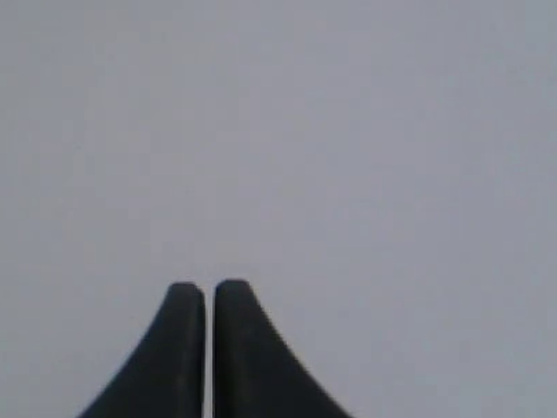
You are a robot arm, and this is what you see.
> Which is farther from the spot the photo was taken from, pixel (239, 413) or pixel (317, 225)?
Pixel (317, 225) is the farther one.
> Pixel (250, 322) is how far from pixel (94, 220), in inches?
It comes to 9.9 inches.
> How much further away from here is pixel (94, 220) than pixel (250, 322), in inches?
Just about 9.3 inches.
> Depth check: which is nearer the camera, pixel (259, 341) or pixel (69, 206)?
Closer: pixel (259, 341)
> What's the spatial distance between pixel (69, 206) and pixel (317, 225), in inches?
Around 4.9 inches.
